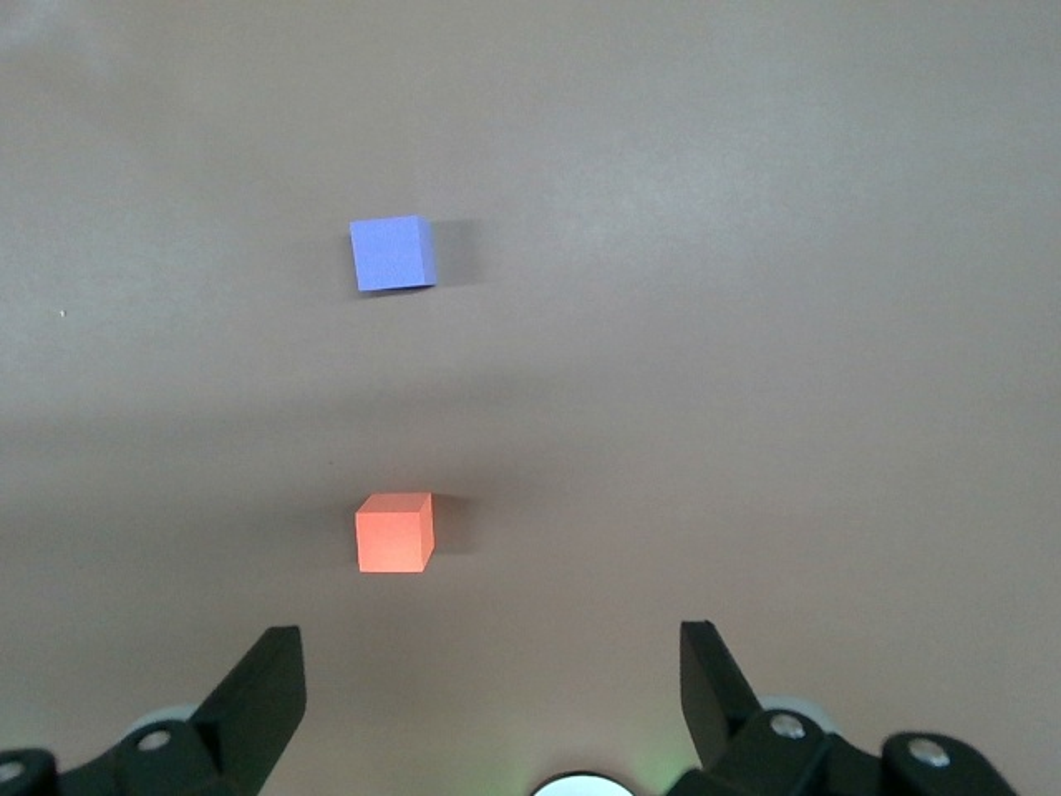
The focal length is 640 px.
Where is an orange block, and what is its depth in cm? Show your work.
Location: (395, 523)
Edges: (394, 493), (394, 571)
Span in pixels = 571 − 493 = 78 px
Actual span ≈ 7.8 cm
Depth = focal length × actual span ÷ span in pixels = 640 × 7.8 ÷ 78 = 64.0 cm
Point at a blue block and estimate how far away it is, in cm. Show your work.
Location: (392, 247)
Edges: (389, 217), (396, 287)
Span in pixels = √((396 − 389)² + (287 − 217)²) = 70 px
Actual span ≈ 6.0 cm
Depth = focal length × actual span ÷ span in pixels = 640 × 6.0 ÷ 70 = 54.9 cm
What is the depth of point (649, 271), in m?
0.615
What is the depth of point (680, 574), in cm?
67.4
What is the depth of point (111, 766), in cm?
10.1
